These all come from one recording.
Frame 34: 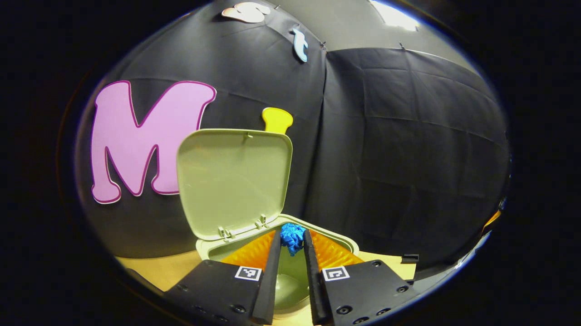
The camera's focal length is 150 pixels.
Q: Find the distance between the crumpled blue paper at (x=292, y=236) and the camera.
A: 0.129 metres.
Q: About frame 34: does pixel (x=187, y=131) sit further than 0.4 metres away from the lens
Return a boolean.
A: False
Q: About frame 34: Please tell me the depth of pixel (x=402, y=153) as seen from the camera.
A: 0.616 metres.
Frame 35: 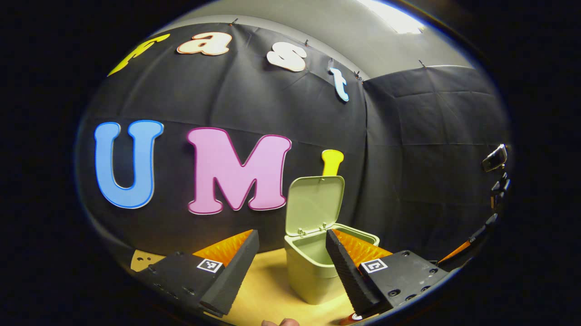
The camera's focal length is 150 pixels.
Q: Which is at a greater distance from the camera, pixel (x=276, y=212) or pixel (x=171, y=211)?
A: Pixel (x=276, y=212).
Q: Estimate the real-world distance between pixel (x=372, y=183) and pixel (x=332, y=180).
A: 0.558 metres.
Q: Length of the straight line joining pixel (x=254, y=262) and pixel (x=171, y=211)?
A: 0.414 metres.
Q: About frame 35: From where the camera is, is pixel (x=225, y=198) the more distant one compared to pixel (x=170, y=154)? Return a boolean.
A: True
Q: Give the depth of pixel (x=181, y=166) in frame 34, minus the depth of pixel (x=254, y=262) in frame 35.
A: -0.343 metres.
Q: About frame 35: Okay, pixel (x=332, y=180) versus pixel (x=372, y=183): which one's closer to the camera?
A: Pixel (x=332, y=180).
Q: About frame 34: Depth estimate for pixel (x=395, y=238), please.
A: 0.584 metres.
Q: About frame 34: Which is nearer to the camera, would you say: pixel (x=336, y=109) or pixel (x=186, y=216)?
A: Pixel (x=186, y=216).
